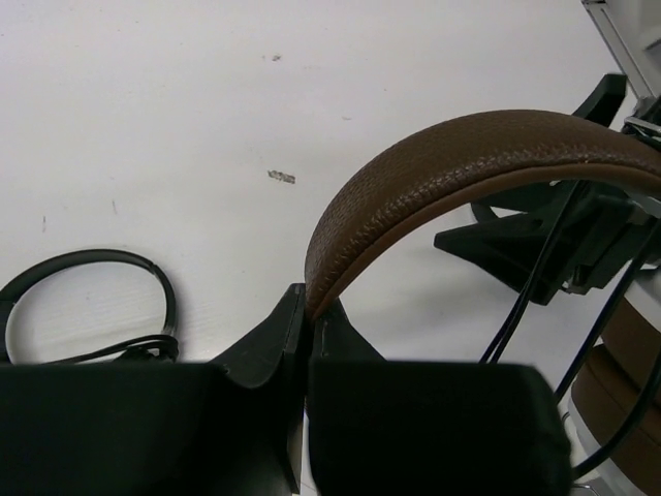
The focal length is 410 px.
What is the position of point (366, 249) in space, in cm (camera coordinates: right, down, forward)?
(0.9, -0.1, 10.3)

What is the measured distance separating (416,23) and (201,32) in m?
0.292

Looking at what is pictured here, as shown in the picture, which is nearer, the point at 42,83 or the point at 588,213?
the point at 588,213

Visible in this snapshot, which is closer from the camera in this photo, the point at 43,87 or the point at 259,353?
the point at 259,353

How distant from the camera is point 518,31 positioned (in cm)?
59.8

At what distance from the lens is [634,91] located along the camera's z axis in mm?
613

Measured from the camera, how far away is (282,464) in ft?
0.245

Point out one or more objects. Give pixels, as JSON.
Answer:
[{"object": "brown band", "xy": [454, 165]}]

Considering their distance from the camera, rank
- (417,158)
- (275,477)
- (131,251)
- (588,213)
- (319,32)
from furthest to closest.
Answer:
(319,32)
(131,251)
(588,213)
(417,158)
(275,477)

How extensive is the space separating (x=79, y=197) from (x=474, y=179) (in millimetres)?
422

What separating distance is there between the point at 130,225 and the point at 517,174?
39.4cm

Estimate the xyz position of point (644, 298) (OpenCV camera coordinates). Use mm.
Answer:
(122, 18, 156)

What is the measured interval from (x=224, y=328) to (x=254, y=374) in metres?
0.331

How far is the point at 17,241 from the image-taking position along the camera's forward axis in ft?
1.238

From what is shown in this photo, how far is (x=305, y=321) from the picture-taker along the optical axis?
11.5 centimetres

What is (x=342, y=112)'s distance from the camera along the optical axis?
19.40 inches

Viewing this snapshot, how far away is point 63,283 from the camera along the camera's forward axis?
372 mm

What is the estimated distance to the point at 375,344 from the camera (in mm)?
408
